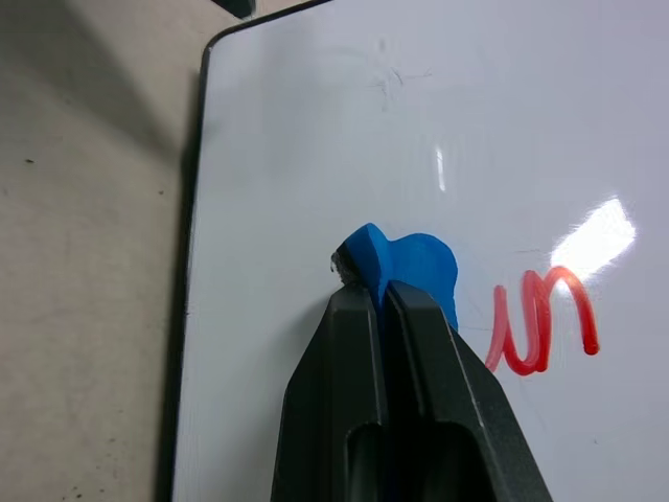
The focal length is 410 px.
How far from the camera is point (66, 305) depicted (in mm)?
119

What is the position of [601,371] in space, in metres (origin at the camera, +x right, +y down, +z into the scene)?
(0.064, 0.029, 0.096)

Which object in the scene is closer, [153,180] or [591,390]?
[591,390]

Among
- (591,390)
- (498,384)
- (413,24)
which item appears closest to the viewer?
(498,384)

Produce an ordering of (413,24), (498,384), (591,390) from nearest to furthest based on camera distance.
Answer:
(498,384)
(591,390)
(413,24)

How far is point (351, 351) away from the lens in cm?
6.6

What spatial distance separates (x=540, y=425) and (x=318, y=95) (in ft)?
0.41

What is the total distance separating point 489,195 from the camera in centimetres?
12.0

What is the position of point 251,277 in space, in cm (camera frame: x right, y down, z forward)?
(-2.4, 0.8, 12.6)

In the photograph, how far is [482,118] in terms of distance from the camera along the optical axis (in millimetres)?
131

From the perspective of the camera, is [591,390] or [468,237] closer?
[591,390]

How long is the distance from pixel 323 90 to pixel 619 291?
114 mm

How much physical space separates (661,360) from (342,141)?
4.17 inches

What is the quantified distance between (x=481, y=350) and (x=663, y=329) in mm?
41

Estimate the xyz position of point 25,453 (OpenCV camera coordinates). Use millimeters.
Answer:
(-75, 50, 100)

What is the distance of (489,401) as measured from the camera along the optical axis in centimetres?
6.3

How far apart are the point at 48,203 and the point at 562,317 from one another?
150 millimetres

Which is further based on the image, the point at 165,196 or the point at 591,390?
the point at 165,196

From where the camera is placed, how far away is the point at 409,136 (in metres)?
0.14

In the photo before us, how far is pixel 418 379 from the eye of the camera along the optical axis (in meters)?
0.06

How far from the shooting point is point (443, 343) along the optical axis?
6.9 cm

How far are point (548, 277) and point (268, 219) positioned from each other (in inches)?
3.28

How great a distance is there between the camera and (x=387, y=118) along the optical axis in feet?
0.46
